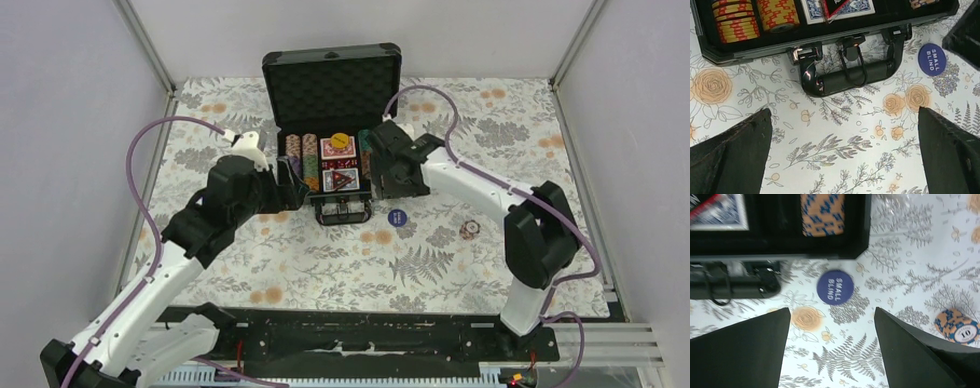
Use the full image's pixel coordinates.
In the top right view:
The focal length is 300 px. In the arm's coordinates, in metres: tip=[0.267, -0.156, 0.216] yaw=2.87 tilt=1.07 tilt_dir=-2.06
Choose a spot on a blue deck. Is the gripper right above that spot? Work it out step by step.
Blue deck: at (808, 1)
Going straight down, the gripper lands at: (777, 123)
Gap right in the picture ≈ 0.025 m
Gap up in the picture ≈ 0.139 m
Picture right, in the arm's axes = (cos(yaw), sin(yaw)) = (cos(2.87), sin(2.87)) = (-0.963, 0.268)
Picture up, in the arm's axes = (-sin(yaw), cos(yaw)) = (-0.268, -0.963)
Move = gap right × picture right + gap up × picture up = 0.025 × (-0.963, 0.268) + 0.139 × (-0.268, -0.963) = (-0.061, -0.127) m
New position = tip + move = (0.267, -0.156) + (-0.061, -0.127) = (0.206, -0.283) m
Length of the move = √((-0.061)² + (-0.127)²) = 0.141 m
Lined up (within 0.02 m)? 0.141 ≥ 0.02, so no
